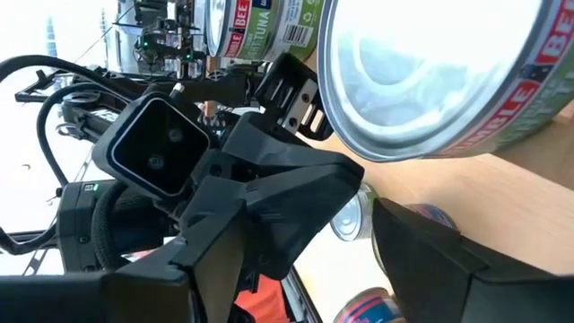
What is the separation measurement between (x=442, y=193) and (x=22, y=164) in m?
3.634

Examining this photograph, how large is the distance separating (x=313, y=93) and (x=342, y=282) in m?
0.388

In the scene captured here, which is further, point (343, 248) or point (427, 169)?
point (343, 248)

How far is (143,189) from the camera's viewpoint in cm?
16.3

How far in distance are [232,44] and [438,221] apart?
260 mm

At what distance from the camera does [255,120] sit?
0.155 meters

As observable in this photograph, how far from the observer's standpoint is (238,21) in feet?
0.562

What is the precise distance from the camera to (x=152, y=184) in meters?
0.165

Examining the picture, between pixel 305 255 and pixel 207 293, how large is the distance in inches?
23.22

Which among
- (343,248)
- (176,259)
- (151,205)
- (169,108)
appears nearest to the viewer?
(176,259)

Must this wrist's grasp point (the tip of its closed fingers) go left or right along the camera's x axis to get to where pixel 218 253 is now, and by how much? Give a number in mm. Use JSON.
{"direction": "left", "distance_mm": 27}

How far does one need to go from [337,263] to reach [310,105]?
0.376m

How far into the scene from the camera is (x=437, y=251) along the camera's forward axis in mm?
69

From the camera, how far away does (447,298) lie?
0.066 meters

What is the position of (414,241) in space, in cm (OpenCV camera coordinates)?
(3.6, 2.1, 7.9)

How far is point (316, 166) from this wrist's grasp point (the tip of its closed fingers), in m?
0.019

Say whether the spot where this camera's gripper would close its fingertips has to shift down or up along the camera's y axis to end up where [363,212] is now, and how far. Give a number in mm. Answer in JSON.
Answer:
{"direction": "down", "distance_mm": 44}

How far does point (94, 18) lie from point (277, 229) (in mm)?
3859

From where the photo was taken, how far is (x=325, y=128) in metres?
0.213

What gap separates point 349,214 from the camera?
40.6 cm

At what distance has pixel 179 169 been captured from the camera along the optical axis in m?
0.171

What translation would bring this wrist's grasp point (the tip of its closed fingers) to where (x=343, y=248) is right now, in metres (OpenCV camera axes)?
(0.089, 0.124, 0.376)

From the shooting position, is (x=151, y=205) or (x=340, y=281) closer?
(x=151, y=205)

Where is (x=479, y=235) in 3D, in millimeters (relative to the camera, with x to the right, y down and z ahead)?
(182, 67, 271)

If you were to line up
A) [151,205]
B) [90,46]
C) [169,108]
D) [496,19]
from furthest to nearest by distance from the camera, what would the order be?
[90,46]
[151,205]
[169,108]
[496,19]

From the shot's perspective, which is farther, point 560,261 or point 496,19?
point 560,261

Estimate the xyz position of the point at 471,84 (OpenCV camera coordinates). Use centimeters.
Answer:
(6.5, -2.7, 10.1)
